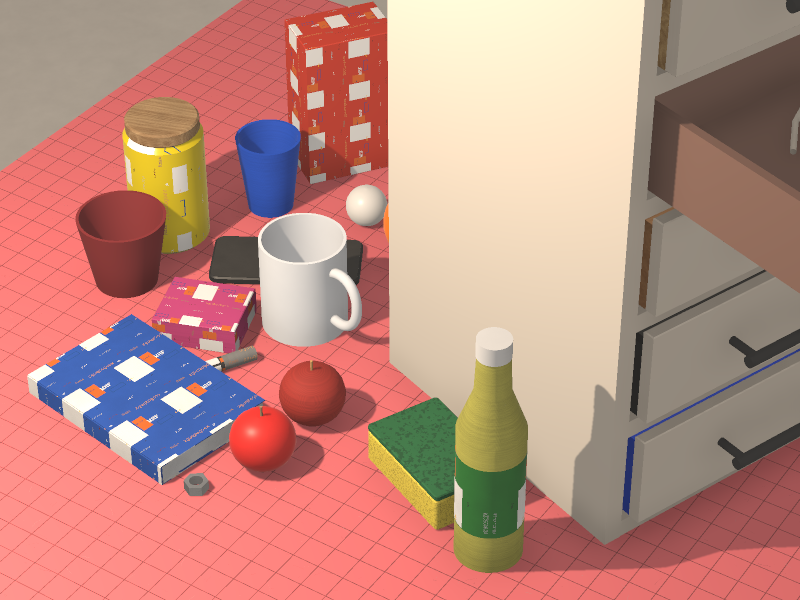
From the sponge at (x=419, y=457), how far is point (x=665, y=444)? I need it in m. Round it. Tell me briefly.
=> The distance is about 0.2 meters.
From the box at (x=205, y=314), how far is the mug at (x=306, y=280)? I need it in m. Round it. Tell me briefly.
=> The distance is about 0.1 meters.
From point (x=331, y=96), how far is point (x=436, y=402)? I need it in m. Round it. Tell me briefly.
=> The distance is about 0.4 meters.
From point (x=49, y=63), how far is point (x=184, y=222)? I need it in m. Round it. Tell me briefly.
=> The distance is about 2.0 meters.
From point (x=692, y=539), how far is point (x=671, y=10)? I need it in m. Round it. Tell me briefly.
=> The distance is about 0.5 meters.
